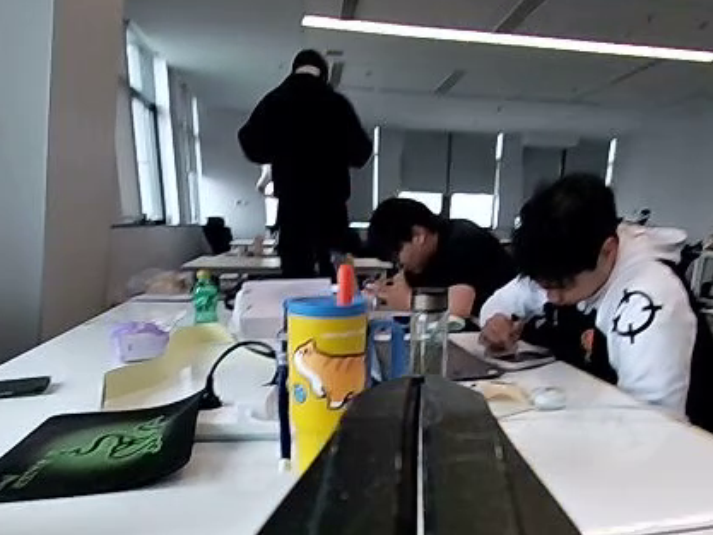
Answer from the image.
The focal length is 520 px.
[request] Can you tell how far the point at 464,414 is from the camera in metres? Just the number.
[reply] 0.074
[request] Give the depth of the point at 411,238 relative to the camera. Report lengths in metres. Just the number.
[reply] 1.690
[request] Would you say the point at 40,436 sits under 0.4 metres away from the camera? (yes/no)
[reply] no
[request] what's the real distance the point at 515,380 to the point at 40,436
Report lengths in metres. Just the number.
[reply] 0.742
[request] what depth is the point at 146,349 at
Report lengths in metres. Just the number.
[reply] 1.088
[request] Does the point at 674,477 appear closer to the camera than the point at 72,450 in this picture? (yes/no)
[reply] yes
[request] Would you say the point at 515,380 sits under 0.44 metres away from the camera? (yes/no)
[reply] no
